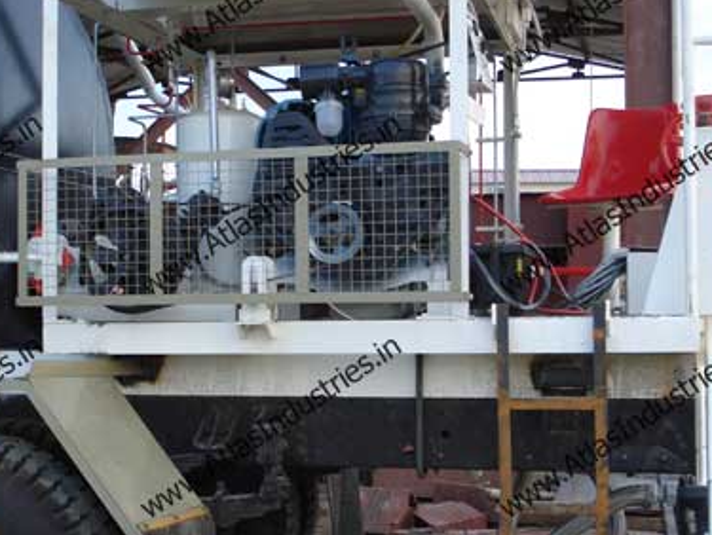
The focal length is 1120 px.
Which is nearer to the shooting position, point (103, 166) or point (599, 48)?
point (103, 166)

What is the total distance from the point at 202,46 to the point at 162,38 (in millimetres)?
181

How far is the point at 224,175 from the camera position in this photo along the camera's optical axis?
4.09m

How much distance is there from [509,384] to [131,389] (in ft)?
4.46

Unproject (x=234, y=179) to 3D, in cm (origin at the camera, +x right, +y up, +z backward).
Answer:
(-44, 32, -406)

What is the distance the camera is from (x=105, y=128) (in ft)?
17.1

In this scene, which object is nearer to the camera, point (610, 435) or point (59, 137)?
point (610, 435)

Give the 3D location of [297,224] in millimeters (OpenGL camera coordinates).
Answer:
(-191, 138, -3631)

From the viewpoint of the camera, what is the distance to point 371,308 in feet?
13.1

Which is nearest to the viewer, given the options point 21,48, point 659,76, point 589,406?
point 589,406

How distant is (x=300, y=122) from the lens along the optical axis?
4.04 metres

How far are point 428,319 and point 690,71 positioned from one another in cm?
115

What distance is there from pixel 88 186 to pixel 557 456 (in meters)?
1.87

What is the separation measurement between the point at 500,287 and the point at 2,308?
6.55 ft

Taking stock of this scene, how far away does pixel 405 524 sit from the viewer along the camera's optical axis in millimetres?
6950

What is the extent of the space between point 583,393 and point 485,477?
15.4 ft

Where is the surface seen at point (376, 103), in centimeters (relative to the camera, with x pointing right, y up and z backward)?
(7, 58, -399)

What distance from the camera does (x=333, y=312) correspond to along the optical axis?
4.07m

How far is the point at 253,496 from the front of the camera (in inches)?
164

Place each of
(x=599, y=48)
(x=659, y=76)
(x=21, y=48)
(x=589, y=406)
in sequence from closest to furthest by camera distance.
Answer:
(x=589, y=406) → (x=21, y=48) → (x=659, y=76) → (x=599, y=48)

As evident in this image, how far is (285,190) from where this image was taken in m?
3.77

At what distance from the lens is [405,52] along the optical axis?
4.53 metres

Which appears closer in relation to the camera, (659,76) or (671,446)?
(671,446)
